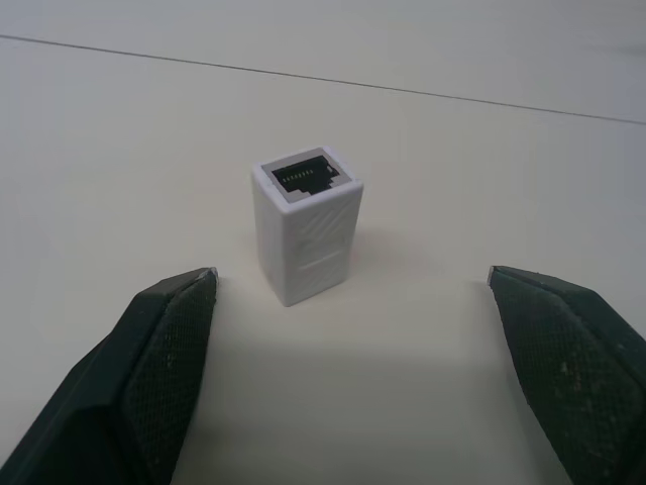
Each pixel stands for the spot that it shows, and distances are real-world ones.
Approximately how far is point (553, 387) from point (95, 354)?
8.0 cm

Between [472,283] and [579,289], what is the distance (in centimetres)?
4.8

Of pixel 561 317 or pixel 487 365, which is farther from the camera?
pixel 487 365

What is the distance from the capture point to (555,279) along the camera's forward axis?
0.279ft

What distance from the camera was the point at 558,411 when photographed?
7.2cm

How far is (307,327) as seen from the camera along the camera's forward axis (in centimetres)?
10.9

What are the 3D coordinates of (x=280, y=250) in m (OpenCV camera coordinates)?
(-0.010, 0.001, 0.097)

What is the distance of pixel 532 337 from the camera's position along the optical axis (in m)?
0.080

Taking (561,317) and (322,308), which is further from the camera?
(322,308)

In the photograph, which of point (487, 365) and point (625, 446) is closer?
point (625, 446)

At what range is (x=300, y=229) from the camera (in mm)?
94

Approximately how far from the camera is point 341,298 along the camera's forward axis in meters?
0.116

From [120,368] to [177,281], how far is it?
32 millimetres

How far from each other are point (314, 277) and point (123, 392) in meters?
0.059

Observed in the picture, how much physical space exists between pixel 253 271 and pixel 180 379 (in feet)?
0.161

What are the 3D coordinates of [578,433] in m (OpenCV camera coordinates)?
(0.043, 0.032, 0.067)

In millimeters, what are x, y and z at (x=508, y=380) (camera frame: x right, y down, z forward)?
(48, 36, 103)

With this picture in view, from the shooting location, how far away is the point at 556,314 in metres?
0.071

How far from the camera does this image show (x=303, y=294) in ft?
0.366

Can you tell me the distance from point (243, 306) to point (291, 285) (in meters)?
0.016

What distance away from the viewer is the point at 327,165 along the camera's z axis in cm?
9.9
